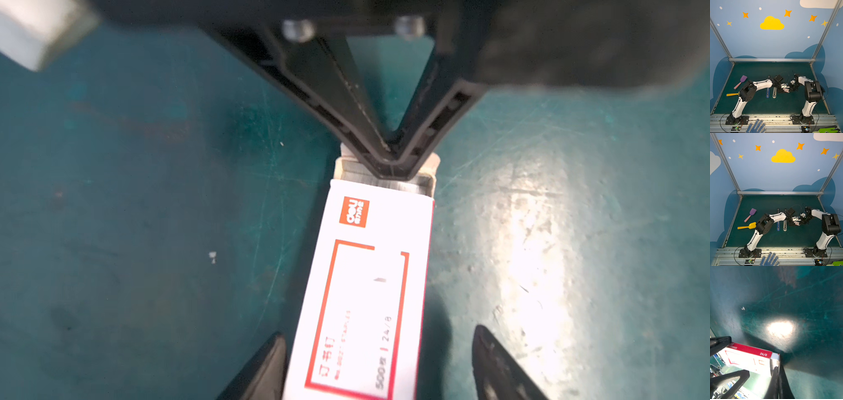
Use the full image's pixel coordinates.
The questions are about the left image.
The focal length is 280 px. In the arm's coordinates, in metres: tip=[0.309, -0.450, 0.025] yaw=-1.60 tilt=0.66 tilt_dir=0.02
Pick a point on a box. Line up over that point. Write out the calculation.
Box: pixel (364, 289)
Spot straight below the gripper: (375, 339)
Offset right in the picture ≈ -0.003 m
Offset up in the picture ≈ 0.015 m
Picture right, in the arm's axes = (cos(yaw), sin(yaw)) = (cos(-1.60), sin(-1.60)) = (-0.029, -1.000)
Picture up, in the arm's axes = (-sin(yaw), cos(yaw)) = (1.000, -0.029)
Move = offset right × picture right + offset up × picture up = -0.003 × (-0.029, -1.000) + 0.015 × (1.000, -0.029) = (0.015, 0.003) m
Target = tip + move = (0.309, -0.450) + (0.015, 0.003) = (0.324, -0.447) m
Distance to move = √(0.015² + 0.003²) = 0.015 m
Lined up to begin with (within 0.02 m)? 0.015 < 0.02, so yes
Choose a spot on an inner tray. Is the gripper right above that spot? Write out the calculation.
Inner tray: pixel (430, 173)
Spot straight below the gripper: (375, 339)
Offset right in the picture ≈ 0.020 m
Offset up in the picture ≈ 0.053 m
Picture right, in the arm's axes = (cos(yaw), sin(yaw)) = (cos(-1.60), sin(-1.60)) = (-0.029, -1.000)
Picture up, in the arm's axes = (-sin(yaw), cos(yaw)) = (1.000, -0.029)
Move = offset right × picture right + offset up × picture up = 0.020 × (-0.029, -1.000) + 0.053 × (1.000, -0.029) = (0.052, -0.022) m
Target = tip + move = (0.309, -0.450) + (0.052, -0.022) = (0.361, -0.472) m
Distance to move = √(0.052² + (-0.022)²) = 0.056 m
Lined up (within 0.02 m)? 0.056 ≥ 0.02, so no
